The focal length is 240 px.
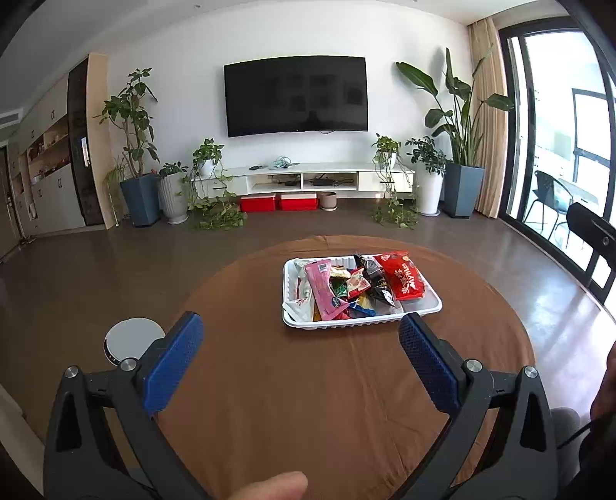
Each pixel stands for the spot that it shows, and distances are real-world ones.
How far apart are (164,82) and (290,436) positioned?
9.520ft

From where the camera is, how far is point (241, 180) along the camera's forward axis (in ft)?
6.608

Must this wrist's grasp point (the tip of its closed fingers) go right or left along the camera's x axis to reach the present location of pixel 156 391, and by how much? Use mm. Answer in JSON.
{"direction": "left", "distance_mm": 48}

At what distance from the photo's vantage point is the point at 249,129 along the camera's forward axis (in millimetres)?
1983

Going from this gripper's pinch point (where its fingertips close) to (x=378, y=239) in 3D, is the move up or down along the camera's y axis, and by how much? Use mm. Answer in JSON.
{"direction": "up", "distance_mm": 57}

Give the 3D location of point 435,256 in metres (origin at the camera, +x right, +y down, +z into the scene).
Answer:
(0.376, 0.027, 0.574)

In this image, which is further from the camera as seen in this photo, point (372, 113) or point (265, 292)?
point (372, 113)

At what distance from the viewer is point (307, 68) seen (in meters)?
1.667

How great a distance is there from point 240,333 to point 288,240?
4.396 ft

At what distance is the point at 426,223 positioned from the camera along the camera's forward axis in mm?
1920

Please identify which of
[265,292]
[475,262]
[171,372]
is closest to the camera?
[171,372]

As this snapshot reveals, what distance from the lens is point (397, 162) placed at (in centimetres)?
207.7

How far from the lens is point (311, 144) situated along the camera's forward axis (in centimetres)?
208.0

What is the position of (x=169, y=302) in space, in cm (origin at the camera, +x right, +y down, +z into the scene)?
(-71.9, 31.2, 114.4)

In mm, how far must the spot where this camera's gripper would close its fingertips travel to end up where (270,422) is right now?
220

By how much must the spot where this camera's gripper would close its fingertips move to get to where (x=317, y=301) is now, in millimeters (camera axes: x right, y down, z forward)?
(33, 63, 282)

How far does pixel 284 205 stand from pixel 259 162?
50.2cm

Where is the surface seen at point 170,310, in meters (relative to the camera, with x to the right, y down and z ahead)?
(-0.684, 0.341, 1.093)

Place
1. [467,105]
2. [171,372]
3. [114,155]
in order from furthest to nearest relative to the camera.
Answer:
1. [114,155]
2. [467,105]
3. [171,372]

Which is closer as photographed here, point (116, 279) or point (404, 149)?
point (116, 279)

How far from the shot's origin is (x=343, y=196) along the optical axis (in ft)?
7.806

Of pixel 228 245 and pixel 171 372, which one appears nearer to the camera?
pixel 171 372

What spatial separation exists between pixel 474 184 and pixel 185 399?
268.7 centimetres

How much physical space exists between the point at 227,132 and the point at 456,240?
7.467 feet

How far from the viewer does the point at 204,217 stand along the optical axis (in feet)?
7.243

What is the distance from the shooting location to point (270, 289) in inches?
19.45

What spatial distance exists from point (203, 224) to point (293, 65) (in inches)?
66.88
